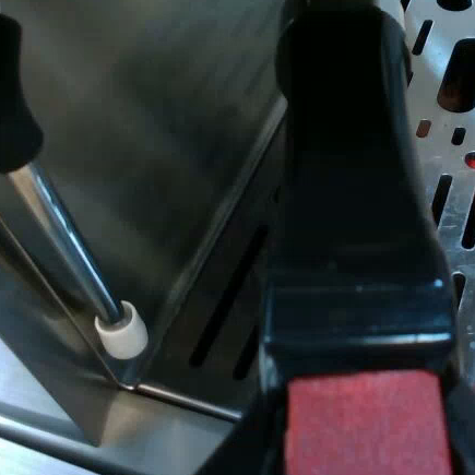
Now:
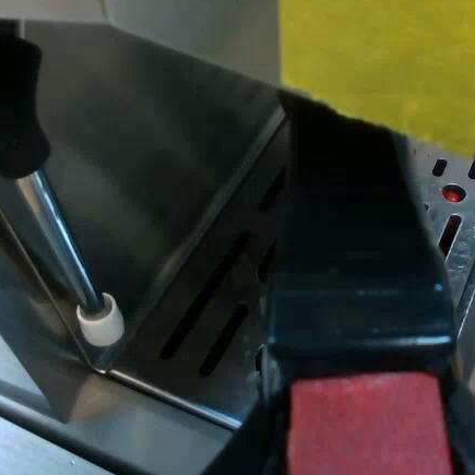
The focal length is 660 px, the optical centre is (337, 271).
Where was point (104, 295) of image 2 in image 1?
[122, 303]
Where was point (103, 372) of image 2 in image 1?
[131, 388]
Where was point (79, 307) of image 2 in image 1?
[97, 318]
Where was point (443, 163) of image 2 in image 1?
[462, 131]
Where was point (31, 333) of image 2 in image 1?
[49, 352]
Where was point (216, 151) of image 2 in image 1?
[223, 145]
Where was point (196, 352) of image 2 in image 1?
[226, 356]
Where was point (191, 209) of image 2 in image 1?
[204, 208]
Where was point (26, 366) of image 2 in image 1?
[48, 388]
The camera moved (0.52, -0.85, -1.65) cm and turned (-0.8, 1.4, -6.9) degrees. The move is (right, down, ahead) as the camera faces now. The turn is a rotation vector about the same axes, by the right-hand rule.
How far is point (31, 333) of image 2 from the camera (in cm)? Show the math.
Match in image 1: (49, 352)
Lens distortion: small
Corrected for the turn = (49, 352) rotated by (0.8, -1.4, 6.9) degrees = (23, 307)
Parallax in y = 307 - 333 = -26 px
Pixels from centre = 307 - 271 = 36 px
Depth = (focal length * move down - pixels from centre * move ahead) / parallax = (660 * (-0.85) - 36 * (-1.65)) / (-26) = (-561 - (-59.4)) / (-26) = -501.6 / (-26) = 19.3 cm
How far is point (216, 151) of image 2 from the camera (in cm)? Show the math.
Match in image 1: (223, 145)
Lens distortion: small
Corrected for the turn = (223, 145) rotated by (0.8, -1.4, 6.9) degrees = (223, 121)
Parallax in y = 121 - 151 = -30 px
Pixels from centre = 121 - 271 = -150 px
Depth = (focal length * move down - pixels from centre * move ahead) / parallax = (660 * (-0.85) - (-150) * (-1.65)) / (-30) = (-561 - 247.5) / (-30) = -808.5 / (-30) = 26.9 cm
